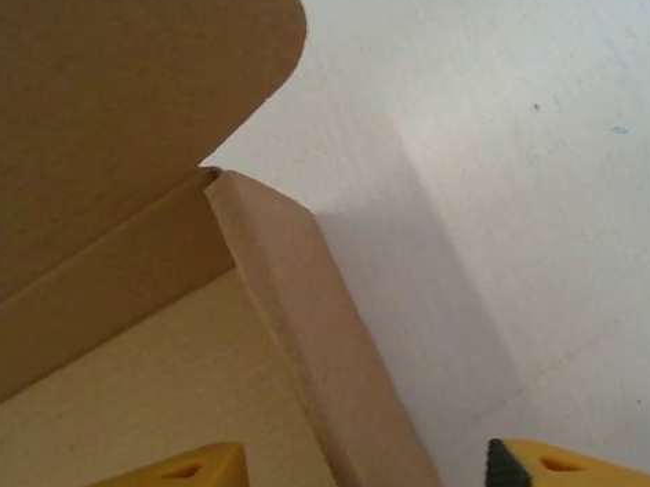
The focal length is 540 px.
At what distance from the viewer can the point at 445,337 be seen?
12.7 centimetres

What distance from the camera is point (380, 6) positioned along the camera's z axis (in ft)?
0.47

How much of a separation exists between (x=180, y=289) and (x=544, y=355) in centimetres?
9.4

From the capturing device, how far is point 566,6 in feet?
0.42

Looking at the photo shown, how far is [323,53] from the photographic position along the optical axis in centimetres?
14.9

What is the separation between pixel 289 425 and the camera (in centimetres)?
13.8

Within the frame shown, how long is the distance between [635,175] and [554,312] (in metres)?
0.04

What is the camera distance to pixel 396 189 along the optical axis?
13.6cm

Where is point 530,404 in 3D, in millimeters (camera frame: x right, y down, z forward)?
(47, 37, 118)

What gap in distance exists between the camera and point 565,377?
11.6 cm

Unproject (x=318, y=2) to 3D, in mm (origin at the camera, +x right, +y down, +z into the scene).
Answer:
(-2, -66, 151)

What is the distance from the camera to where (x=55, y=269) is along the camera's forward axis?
113 mm

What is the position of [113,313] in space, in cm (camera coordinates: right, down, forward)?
(-5.4, 1.8, 14.4)

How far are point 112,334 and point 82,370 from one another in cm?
1.8

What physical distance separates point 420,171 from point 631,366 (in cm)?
6.7

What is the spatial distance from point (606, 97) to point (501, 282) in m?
0.05

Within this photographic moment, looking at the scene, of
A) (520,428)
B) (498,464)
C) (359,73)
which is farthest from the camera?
(359,73)

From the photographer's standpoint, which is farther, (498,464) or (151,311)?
(151,311)

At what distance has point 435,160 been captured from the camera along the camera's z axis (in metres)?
0.13

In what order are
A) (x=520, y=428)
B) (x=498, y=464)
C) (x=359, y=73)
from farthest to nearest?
(x=359, y=73)
(x=520, y=428)
(x=498, y=464)

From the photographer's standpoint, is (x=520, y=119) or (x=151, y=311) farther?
(x=151, y=311)

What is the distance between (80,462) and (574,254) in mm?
147

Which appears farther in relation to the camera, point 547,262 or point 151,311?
point 151,311
